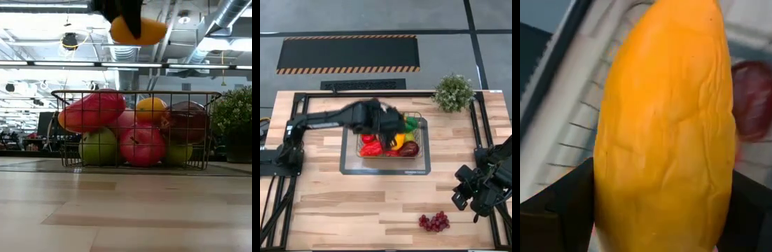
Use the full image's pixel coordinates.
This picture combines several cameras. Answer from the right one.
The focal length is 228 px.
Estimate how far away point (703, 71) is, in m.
0.069
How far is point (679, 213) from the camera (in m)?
0.068
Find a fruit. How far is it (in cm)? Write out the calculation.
Position in the image: (609, 189)
Opposite edges: (598, 126), (735, 126)
Size in pixels = 735 - 598 = 137 px
True size: about 4.7 cm
Distance from the camera = focal length * true size / size in pixels = 228 * 4.7 / 137 = 7.8 cm
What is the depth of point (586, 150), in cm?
39.5
